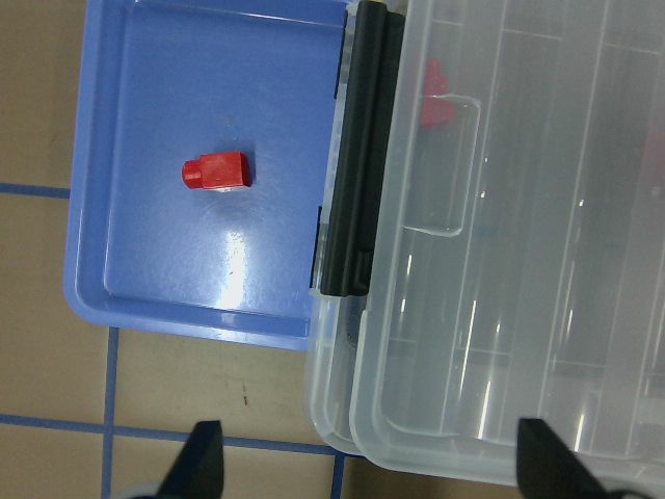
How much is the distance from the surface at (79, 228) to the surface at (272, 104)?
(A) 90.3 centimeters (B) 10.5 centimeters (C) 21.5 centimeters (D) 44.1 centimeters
C
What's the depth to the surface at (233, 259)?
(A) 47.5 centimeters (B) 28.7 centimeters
A
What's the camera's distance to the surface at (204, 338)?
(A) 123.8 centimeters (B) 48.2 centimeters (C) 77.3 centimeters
B
